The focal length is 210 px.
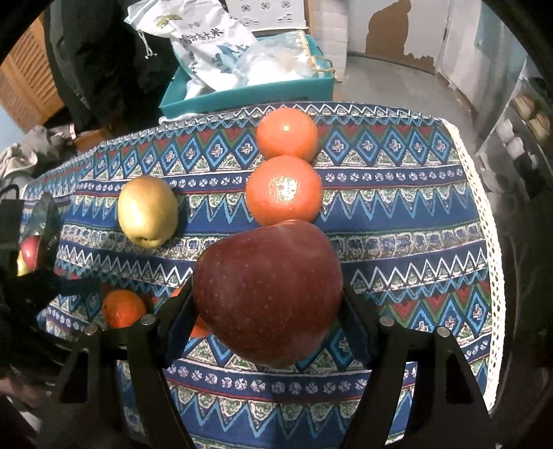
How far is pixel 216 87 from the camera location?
1.231 ft

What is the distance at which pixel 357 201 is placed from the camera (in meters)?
0.206

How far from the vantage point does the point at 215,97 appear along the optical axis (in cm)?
34.0

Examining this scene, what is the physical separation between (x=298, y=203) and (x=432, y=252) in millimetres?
144

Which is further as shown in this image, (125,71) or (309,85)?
(125,71)

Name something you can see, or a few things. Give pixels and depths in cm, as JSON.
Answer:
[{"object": "dark red apple", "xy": [268, 294], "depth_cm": 7.1}, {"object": "teal tray", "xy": [249, 93], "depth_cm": 33.8}]

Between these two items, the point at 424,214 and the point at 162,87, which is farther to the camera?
the point at 162,87

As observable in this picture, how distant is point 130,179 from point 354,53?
1.516 meters

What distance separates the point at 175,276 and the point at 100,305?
12.0 cm

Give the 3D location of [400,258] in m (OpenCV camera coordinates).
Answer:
(0.125, 0.033, 0.172)

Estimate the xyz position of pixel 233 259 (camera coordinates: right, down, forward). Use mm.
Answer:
(-13, 13, 78)

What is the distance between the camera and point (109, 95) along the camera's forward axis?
38.5cm

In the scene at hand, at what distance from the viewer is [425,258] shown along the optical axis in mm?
162

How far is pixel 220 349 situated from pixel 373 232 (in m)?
0.180

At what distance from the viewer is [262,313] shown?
7.1cm

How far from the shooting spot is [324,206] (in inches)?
8.29

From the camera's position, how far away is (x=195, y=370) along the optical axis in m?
0.153

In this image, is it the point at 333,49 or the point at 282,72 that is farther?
the point at 333,49
